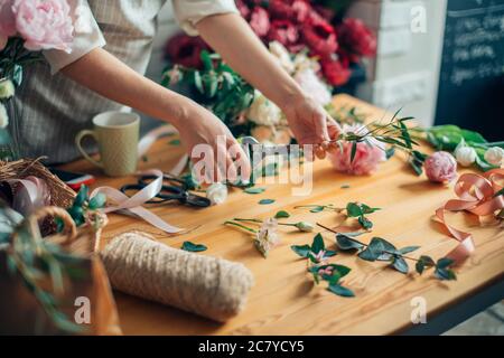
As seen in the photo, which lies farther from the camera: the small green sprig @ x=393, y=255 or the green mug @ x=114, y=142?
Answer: The green mug
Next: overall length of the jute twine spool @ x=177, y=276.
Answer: Roughly 19 cm
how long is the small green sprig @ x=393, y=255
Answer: Roughly 21 cm
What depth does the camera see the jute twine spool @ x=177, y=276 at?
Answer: Roughly 112 cm
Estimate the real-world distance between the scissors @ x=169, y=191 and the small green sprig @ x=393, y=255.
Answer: Roughly 39 cm
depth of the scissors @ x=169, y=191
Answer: Roughly 144 cm
